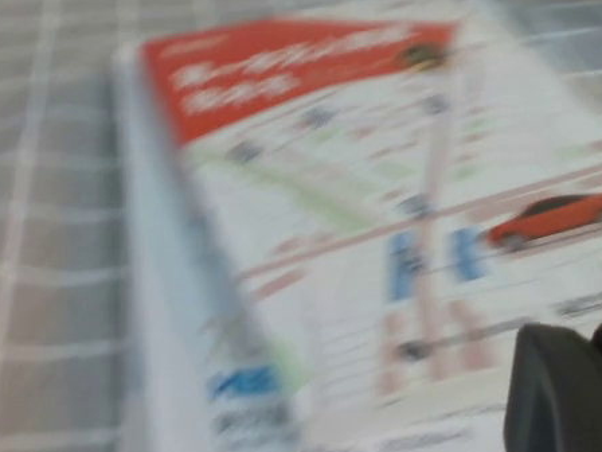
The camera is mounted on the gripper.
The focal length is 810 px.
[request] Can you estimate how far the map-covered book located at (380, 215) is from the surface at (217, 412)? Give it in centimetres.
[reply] 9.7 centimetres
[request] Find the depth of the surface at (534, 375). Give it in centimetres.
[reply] 10.7 centimetres
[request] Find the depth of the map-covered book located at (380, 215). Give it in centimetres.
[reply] 30.8 centimetres
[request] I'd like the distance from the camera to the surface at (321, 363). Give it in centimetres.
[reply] 25.7 centimetres
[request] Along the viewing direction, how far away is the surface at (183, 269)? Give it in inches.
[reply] 12.2 inches
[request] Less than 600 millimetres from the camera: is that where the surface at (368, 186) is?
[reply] yes
